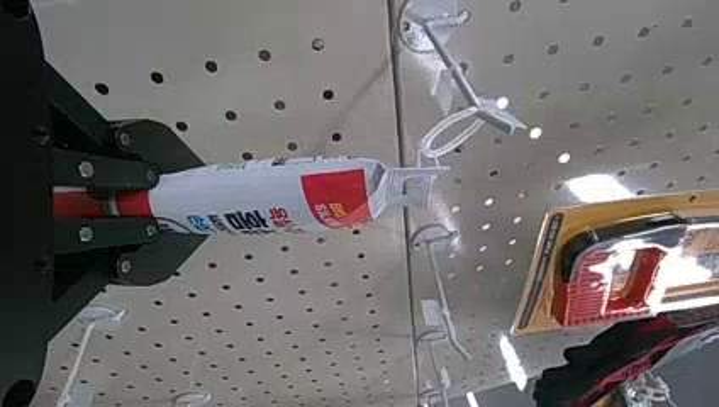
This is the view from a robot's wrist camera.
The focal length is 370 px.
In camera coordinates, the point at 480,214 has a depth of 12.0 inches.
Of the pair the point at 365,51 and the point at 373,375, the one farther out is the point at 373,375.
Along the camera's viewing axis, the point at 129,46 is 7.1 inches out.
Measured from the camera, the point at 555,253 is 9.1 inches away.
Between the point at 675,19 and the point at 114,343, the nearer to the camera turns out to be the point at 675,19.
As the crow flies, the point at 373,375 to the point at 129,46 is 16.9 inches.
